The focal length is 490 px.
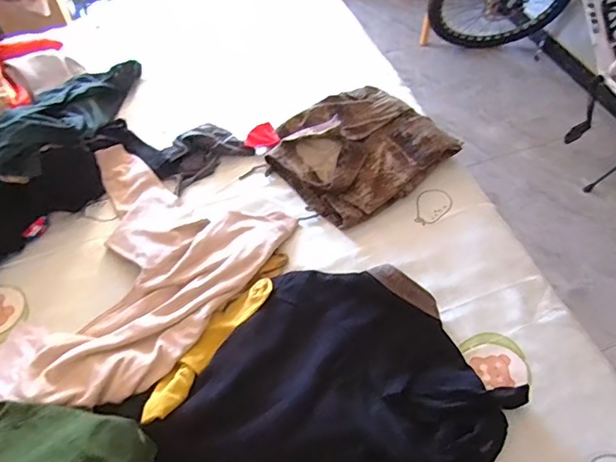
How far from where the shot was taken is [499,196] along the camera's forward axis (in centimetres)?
186.7

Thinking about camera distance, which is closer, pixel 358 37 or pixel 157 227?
pixel 157 227

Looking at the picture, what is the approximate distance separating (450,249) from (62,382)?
78.6 cm

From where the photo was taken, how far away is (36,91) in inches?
55.36

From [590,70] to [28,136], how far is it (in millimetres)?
2201

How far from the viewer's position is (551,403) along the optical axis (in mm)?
846

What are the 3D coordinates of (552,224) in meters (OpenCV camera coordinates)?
(0.919, -0.023, 1.783)

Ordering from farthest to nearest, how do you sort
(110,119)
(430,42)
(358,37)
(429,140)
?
1. (430,42)
2. (358,37)
3. (110,119)
4. (429,140)

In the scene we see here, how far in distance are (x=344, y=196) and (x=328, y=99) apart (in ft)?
0.994

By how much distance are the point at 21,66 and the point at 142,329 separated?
2.986ft

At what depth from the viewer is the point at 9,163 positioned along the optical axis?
3.661ft

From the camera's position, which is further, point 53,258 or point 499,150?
point 499,150

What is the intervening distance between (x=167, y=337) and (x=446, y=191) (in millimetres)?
695

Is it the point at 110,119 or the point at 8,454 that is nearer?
the point at 8,454

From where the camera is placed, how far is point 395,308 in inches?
35.36

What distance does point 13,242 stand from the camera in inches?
44.13

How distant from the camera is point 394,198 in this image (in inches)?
44.11

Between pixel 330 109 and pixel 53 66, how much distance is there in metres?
0.825

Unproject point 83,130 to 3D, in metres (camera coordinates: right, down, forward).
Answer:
(-0.531, -0.239, 1.202)

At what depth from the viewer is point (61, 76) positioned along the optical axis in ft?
4.798

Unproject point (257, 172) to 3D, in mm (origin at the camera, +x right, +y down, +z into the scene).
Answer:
(-123, -144, 1220)

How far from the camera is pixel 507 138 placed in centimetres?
206.2

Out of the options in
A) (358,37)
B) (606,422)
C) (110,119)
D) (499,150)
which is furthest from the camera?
(499,150)
